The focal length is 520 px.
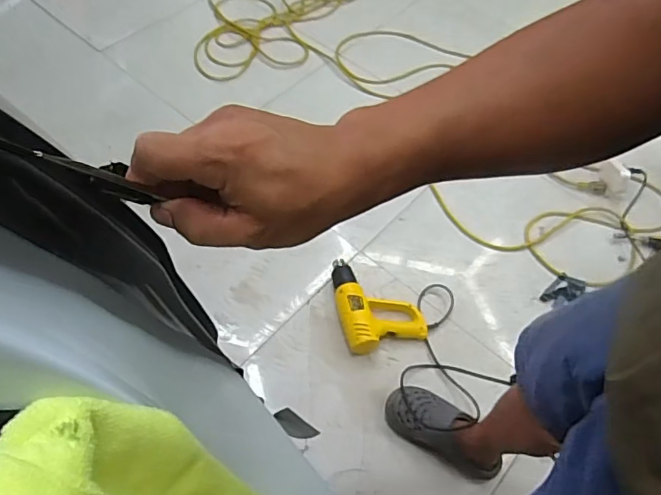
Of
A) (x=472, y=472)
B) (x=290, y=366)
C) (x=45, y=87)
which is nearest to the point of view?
(x=472, y=472)

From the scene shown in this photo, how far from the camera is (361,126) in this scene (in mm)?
295

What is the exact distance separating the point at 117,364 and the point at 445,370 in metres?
1.122

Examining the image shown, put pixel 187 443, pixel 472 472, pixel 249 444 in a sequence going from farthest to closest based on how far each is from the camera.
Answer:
pixel 472 472 > pixel 249 444 > pixel 187 443

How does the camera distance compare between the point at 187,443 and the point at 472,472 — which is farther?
the point at 472,472

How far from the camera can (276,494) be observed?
37.3 centimetres

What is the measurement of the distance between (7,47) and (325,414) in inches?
66.51

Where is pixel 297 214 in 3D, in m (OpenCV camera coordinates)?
(-0.017, -0.017, 0.269)

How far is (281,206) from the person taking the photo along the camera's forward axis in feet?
0.858

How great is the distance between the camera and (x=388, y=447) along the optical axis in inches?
46.64

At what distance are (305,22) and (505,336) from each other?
140.2cm

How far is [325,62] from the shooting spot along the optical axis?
186.1cm

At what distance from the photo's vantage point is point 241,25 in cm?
197.1

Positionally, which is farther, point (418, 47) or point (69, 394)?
point (418, 47)

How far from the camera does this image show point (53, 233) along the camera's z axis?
228mm

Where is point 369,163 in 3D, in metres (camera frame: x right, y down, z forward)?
(0.021, -0.045, 0.278)

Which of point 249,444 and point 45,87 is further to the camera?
point 45,87

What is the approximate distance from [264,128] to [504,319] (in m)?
1.263

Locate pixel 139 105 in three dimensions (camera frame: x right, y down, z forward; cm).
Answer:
(-66.4, -49.4, 179.2)

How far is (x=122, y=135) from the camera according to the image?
5.248 feet

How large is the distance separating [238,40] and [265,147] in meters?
1.857

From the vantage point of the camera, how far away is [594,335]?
595 mm

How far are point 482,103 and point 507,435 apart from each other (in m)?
0.798
